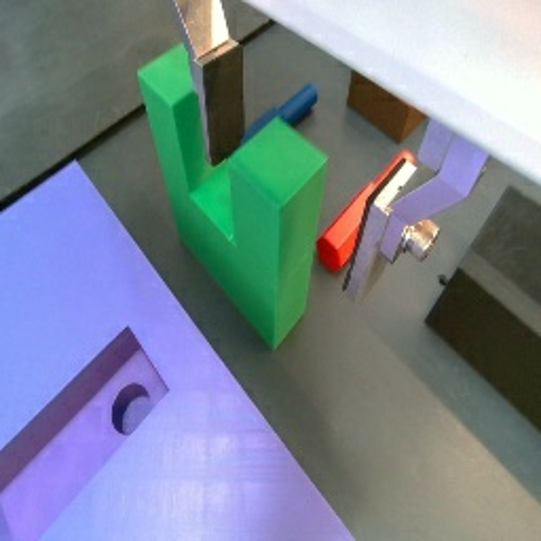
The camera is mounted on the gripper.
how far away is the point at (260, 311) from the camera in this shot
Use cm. 19.4cm
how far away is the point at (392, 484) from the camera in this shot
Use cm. 17.6cm
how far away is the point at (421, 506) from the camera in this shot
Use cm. 17.1cm
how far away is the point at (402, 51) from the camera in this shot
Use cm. 6.6cm
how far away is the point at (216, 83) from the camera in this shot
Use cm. 15.2cm
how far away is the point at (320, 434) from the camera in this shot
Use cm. 18.7cm
